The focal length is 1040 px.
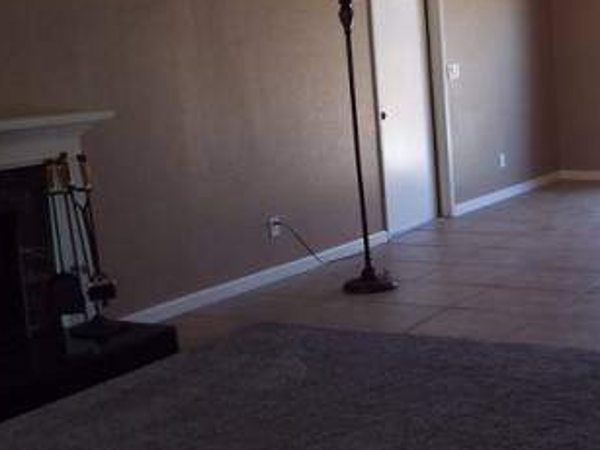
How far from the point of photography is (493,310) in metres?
5.17

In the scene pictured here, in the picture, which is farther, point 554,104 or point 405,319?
point 554,104

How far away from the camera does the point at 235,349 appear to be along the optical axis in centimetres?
484

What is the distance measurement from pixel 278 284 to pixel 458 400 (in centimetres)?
240

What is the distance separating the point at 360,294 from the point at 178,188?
1.12 meters

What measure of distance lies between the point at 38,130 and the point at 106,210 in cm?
64

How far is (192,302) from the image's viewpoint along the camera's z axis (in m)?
5.69

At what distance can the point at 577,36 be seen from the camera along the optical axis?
9362 millimetres

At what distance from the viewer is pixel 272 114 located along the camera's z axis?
616 centimetres

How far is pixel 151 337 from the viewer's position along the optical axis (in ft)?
15.6

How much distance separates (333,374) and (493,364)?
2.15ft

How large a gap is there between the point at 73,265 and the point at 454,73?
3.97m

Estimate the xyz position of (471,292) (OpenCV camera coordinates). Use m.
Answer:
(0.93, 0.36, 5.58)

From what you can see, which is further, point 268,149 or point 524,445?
point 268,149

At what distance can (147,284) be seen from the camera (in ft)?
17.9

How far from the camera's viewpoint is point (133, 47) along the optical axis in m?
5.30

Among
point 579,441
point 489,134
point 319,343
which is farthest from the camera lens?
point 489,134

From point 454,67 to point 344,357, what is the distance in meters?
4.01

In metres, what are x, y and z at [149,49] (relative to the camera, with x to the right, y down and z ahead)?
(-0.75, -0.89, 5.39)

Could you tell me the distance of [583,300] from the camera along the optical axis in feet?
17.0

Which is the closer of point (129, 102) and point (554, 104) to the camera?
point (129, 102)

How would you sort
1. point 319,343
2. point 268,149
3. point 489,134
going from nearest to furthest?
point 319,343 → point 268,149 → point 489,134

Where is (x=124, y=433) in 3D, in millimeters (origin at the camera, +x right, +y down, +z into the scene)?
(-613, 737, 3909)
